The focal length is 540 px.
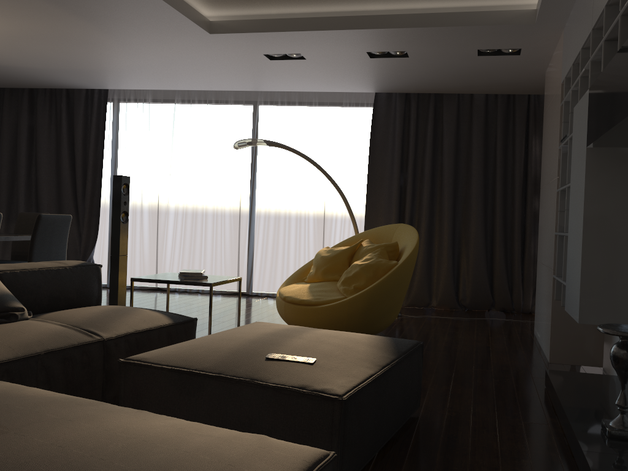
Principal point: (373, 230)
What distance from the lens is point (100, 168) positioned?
22.8ft

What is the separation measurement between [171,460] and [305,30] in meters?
3.69

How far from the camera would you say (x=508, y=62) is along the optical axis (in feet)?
16.1

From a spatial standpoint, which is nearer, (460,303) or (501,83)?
(501,83)

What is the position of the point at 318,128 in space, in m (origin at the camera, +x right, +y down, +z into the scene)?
(-0.69, -1.28, 6.80)

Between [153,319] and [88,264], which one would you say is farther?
[88,264]

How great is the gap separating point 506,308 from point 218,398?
4853mm

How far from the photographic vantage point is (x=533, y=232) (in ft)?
20.3

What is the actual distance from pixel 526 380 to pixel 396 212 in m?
3.07

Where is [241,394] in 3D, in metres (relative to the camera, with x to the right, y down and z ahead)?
(-0.50, 0.62, 2.04)

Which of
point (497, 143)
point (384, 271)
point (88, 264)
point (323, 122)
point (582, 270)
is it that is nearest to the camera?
point (582, 270)

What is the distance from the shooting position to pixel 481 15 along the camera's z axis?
4.02 m

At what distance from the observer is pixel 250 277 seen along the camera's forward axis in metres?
6.91

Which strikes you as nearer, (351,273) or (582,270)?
(582,270)

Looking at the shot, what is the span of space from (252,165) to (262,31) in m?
2.76

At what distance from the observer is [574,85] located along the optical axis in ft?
11.3

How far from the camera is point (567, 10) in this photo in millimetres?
3671

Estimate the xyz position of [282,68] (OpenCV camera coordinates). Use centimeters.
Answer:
(-91, -161, 539)

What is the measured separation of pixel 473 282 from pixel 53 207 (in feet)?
17.9

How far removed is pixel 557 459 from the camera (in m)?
2.36

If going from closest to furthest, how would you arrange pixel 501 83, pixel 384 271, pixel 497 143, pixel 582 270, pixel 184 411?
pixel 184 411 < pixel 582 270 < pixel 384 271 < pixel 501 83 < pixel 497 143

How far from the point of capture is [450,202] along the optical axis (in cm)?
624

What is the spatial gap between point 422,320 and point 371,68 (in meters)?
2.60
